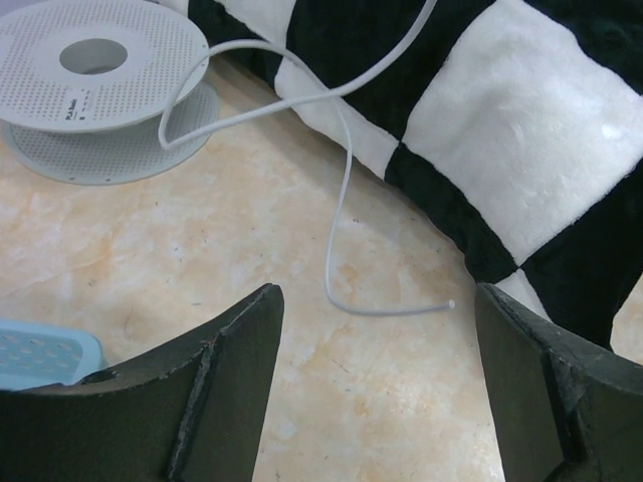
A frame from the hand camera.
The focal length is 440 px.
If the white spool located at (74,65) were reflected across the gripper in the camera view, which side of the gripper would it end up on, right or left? right
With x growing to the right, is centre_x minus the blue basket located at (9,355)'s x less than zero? no
